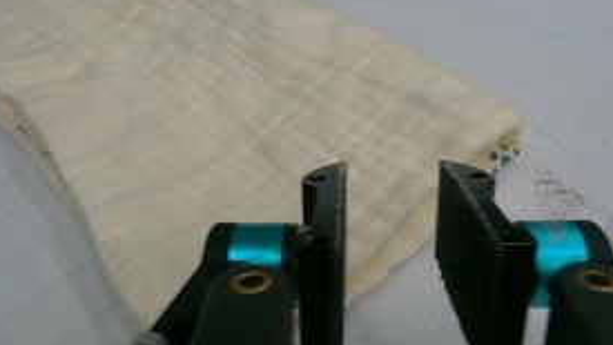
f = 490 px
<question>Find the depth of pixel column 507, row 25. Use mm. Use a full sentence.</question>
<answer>The distance from the camera to pixel column 507, row 25 comes out to 237 millimeters.</answer>
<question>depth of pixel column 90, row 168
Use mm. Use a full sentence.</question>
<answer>The image puts pixel column 90, row 168 at a depth of 191 millimeters.</answer>
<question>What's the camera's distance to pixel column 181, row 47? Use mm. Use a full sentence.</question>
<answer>The distance from the camera to pixel column 181, row 47 is 240 millimeters.</answer>
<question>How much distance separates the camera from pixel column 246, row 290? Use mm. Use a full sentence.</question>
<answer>Relative to the camera, pixel column 246, row 290 sits at a depth of 66 millimeters.</answer>
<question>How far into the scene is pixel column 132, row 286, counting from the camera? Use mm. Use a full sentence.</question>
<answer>The camera is separated from pixel column 132, row 286 by 153 millimeters.</answer>
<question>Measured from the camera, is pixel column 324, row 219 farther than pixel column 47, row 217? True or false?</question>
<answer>False</answer>
